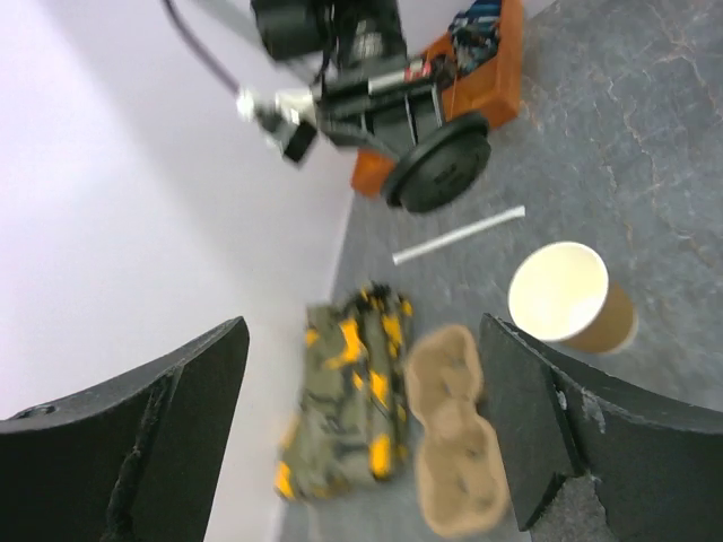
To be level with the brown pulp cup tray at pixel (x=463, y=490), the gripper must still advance thirty-six millimetres.
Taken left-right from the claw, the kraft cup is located one hundred sixty-five millimetres to the right.
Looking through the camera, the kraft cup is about three hundred sixty-three millimetres away.
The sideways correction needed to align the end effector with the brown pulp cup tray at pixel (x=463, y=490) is one hundred one millimetres to the right.
